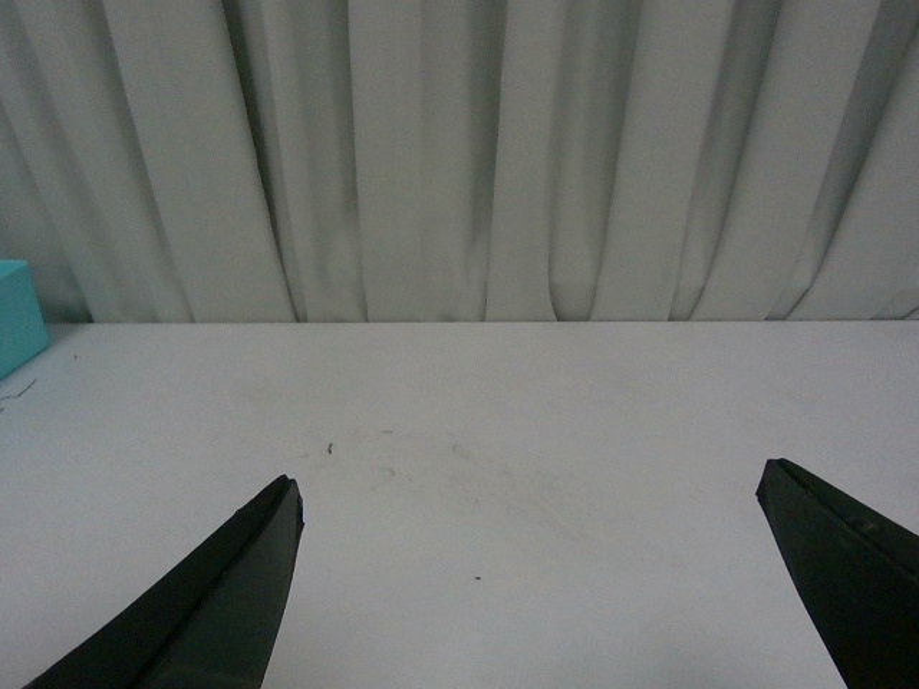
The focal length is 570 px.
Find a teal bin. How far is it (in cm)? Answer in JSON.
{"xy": [23, 336], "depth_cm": 60.4}
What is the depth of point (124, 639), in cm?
6.9
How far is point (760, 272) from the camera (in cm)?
62.1
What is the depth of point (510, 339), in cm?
66.6
